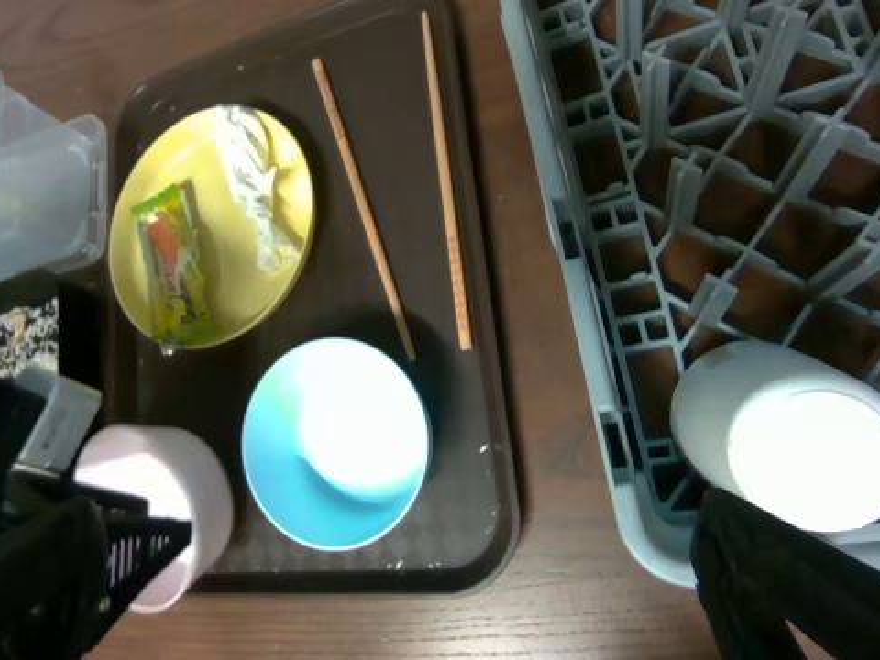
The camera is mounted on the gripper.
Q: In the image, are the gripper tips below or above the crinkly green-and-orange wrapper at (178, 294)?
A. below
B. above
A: A
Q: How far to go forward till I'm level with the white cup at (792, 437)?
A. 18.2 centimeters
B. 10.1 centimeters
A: B
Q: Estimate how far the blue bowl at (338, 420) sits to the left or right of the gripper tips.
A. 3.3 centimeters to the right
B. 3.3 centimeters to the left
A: B
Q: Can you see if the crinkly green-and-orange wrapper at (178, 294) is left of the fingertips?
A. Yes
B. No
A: A
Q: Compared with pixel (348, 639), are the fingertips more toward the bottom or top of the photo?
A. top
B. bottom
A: A
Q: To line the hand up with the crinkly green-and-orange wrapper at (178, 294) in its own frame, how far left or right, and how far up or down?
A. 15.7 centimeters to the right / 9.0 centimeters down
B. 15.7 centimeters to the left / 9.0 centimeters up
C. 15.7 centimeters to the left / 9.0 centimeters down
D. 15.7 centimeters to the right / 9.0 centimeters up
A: C
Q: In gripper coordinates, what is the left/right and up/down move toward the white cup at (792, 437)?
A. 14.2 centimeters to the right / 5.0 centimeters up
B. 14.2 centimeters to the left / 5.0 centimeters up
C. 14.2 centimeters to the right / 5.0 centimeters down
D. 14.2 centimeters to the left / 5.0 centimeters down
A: C
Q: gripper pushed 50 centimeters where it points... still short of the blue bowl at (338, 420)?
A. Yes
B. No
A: B
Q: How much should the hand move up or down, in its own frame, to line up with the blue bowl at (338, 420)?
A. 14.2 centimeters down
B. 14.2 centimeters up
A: A
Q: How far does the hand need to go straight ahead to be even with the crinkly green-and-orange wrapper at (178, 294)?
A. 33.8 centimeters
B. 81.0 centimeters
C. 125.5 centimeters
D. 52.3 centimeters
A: A
